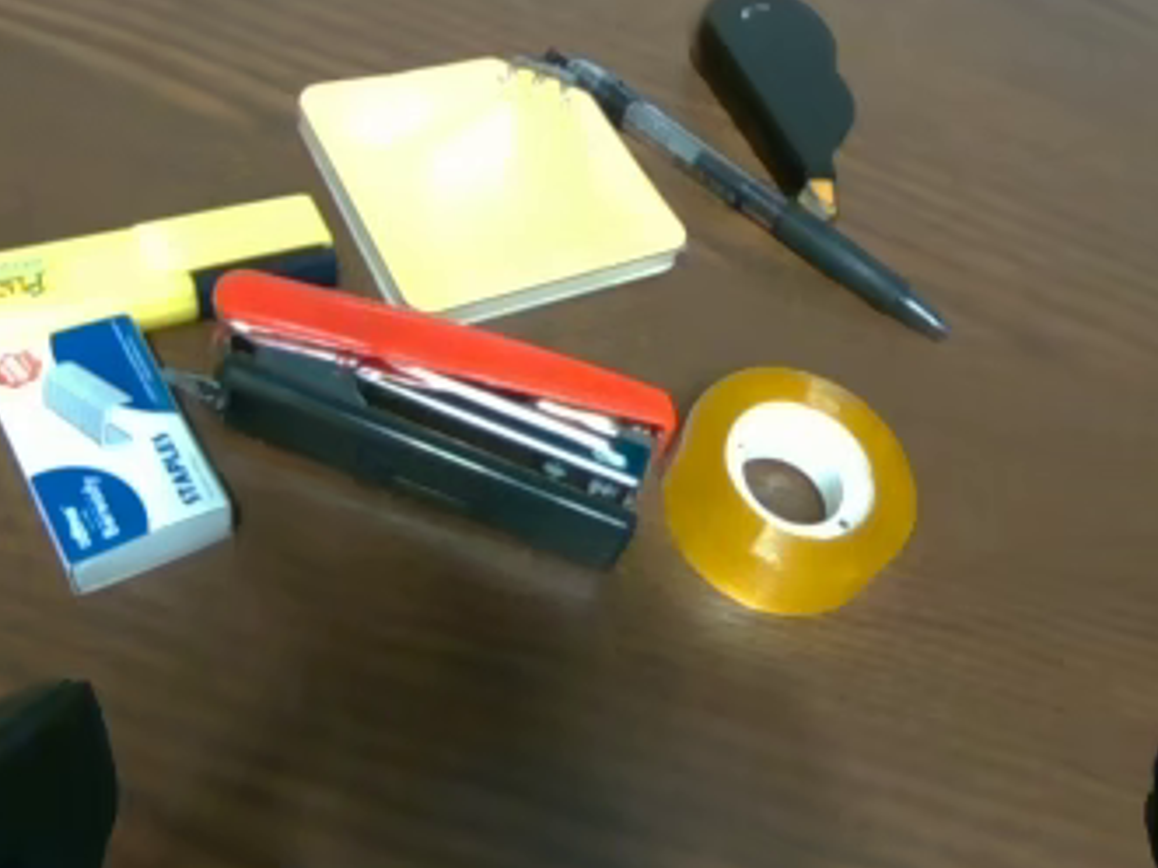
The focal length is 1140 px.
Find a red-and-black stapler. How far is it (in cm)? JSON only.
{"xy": [442, 421], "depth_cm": 24.1}
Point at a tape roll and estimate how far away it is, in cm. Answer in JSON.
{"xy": [788, 488], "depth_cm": 27.1}
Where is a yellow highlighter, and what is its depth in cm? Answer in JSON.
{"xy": [22, 295], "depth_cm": 23.6}
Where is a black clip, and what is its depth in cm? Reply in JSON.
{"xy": [774, 68], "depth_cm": 35.6}
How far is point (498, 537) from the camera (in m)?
0.245
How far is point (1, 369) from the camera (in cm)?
22.3
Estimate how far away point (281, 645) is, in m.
0.218
